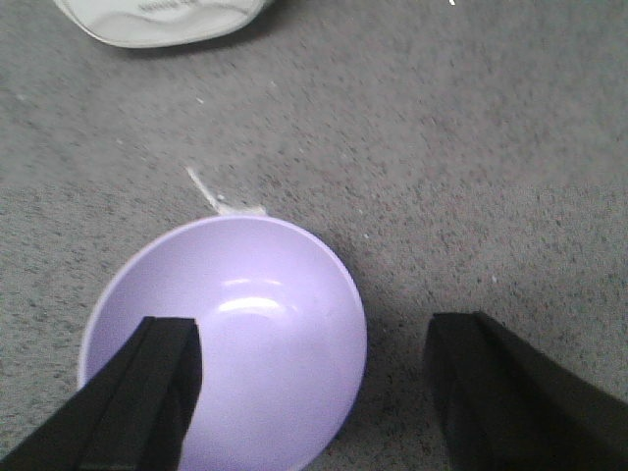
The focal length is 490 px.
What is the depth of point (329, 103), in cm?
37.5
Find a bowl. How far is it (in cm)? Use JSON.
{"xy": [271, 298], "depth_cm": 27.6}
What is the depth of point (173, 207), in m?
0.338
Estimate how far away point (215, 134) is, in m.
0.368
